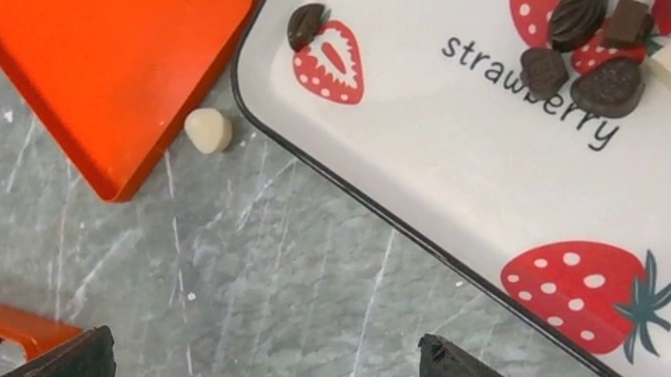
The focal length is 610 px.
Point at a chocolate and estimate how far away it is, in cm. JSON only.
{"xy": [605, 91], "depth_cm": 30.9}
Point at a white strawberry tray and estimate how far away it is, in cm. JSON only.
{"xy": [568, 203], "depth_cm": 33.3}
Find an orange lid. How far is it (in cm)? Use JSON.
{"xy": [102, 14], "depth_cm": 49.0}
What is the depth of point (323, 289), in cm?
41.1
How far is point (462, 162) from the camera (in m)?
0.360
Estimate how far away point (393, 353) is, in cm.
38.9
